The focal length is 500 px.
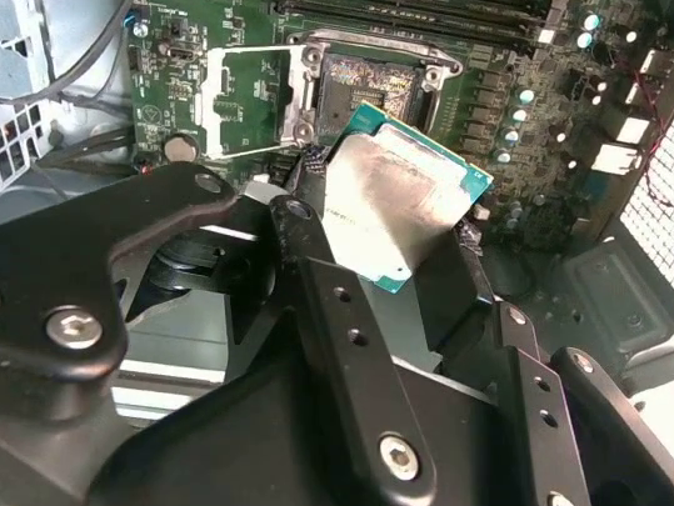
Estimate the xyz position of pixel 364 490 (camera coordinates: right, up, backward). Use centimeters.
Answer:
(0.3, -2.7, -5.7)

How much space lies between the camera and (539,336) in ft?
0.965

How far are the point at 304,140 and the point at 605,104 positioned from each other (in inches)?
7.20

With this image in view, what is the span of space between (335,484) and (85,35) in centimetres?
32.1

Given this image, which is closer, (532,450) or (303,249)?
(532,450)

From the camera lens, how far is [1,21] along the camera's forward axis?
7.97 inches

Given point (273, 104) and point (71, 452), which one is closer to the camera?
point (71, 452)

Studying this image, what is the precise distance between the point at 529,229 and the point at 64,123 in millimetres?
328

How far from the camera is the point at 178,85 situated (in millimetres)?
298

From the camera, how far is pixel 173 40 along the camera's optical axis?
28.0cm

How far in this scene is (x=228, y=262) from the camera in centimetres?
10.7

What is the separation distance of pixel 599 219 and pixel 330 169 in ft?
0.811

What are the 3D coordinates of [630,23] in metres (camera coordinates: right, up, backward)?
(0.162, 0.127, -0.265)

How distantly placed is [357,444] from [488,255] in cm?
30.9

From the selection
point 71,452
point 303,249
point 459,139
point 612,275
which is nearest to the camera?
point 71,452

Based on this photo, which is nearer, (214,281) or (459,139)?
(214,281)

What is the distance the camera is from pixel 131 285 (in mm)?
88

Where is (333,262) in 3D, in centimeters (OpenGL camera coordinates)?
(-0.1, -0.2, -9.8)

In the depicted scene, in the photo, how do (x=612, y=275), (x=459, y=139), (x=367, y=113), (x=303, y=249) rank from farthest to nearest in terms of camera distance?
(x=459, y=139), (x=612, y=275), (x=367, y=113), (x=303, y=249)

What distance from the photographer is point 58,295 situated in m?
0.064

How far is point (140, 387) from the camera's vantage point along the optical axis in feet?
0.763

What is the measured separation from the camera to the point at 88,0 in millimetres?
284

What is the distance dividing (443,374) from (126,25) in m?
0.265
